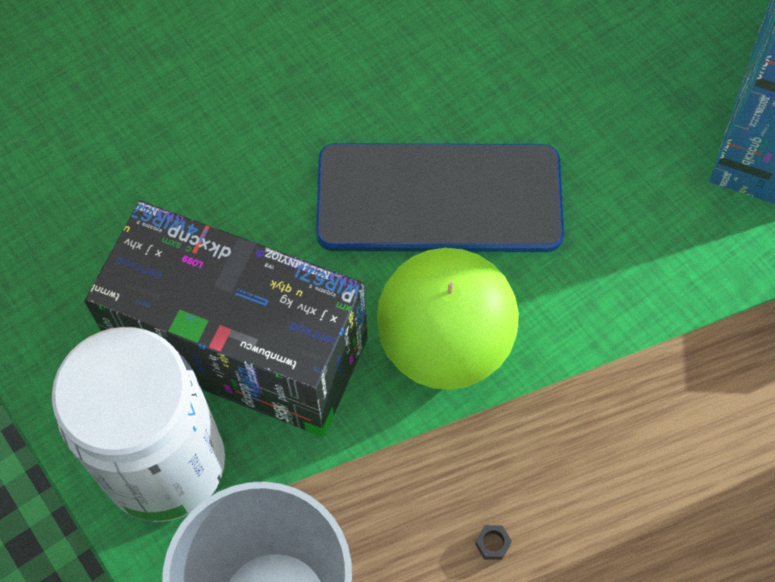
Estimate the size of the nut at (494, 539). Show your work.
True size ≈ 1.9 cm
Edges: (484, 559), (502, 525)
Apparent size = √((502 - 484)² + (559 - 525)²) = 38 px
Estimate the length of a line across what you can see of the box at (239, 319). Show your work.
True size ≈ 14.2 cm
Edges: (103, 266), (355, 364)
Apparent size = √((355 - 103)² + (364 - 266)²) = 270 px
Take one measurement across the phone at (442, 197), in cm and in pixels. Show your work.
True size ≈ 14.1 cm
Edges: (317, 196), (561, 198)
Apparent size = √((561 - 317)² + (198 - 196)²) = 244 px
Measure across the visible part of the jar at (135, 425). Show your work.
True size ≈ 6.3 cm
Edges: (85, 467), (195, 378)
Apparent size = √((195 - 85)² + (467 - 378)²) = 141 px
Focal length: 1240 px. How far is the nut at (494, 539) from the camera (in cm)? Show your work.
Depth = focal length × true size / apparent size = 1240 × 1.9 / 38 = 62.0 cm
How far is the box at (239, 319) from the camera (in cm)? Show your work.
Depth = focal length × true size / apparent size = 1240 × 14.2 / 270 = 65.2 cm
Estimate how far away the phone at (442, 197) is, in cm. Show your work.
Depth = focal length × true size / apparent size = 1240 × 14.1 / 244 = 71.7 cm
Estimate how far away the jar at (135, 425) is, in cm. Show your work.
Depth = focal length × true size / apparent size = 1240 × 6.3 / 141 = 55.4 cm
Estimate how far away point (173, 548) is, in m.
0.556
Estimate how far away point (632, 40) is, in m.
0.771
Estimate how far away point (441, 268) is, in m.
0.633
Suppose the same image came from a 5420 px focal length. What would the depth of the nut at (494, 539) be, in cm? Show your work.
Depth = focal length × true size / apparent size = 5420 × 1.9 / 38 = 271.0 cm
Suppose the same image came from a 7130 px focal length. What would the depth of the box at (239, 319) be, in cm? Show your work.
Depth = focal length × true size / apparent size = 7130 × 14.2 / 270 = 375.0 cm
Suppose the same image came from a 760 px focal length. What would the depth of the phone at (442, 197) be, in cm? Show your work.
Depth = focal length × true size / apparent size = 760 × 14.1 / 244 = 43.9 cm
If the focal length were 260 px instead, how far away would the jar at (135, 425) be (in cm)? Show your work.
Depth = focal length × true size / apparent size = 260 × 6.3 / 141 = 11.6 cm
